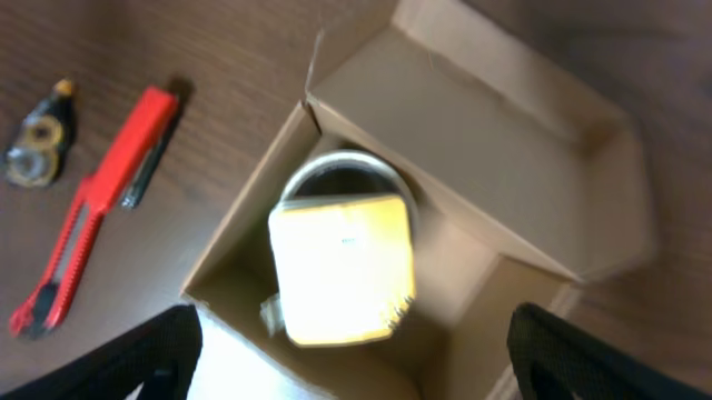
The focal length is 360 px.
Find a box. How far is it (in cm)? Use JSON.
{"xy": [510, 146], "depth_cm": 25.6}
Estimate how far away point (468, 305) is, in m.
0.306
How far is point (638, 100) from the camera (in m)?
0.306
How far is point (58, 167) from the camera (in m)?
0.303
